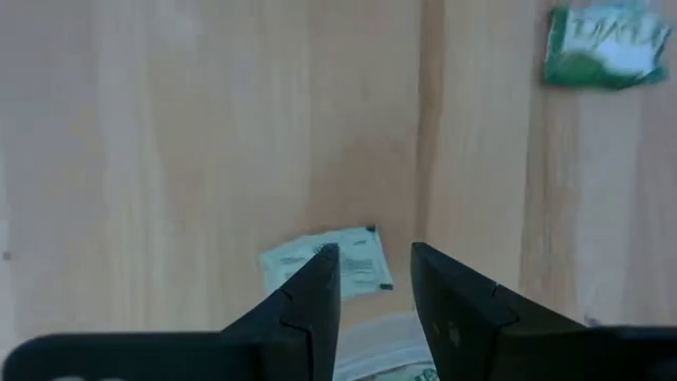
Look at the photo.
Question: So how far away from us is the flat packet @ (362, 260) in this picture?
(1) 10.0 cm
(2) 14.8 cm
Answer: 2

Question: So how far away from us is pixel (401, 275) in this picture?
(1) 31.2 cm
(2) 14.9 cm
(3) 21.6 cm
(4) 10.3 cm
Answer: 2

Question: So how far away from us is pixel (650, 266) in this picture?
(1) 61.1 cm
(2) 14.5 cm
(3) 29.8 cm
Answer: 2

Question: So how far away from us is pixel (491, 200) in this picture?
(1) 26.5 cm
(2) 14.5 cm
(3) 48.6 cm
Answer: 2

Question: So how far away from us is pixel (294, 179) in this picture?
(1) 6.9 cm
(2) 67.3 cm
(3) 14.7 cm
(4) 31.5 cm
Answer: 3

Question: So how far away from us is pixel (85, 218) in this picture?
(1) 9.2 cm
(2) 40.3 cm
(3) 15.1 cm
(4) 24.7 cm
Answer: 3

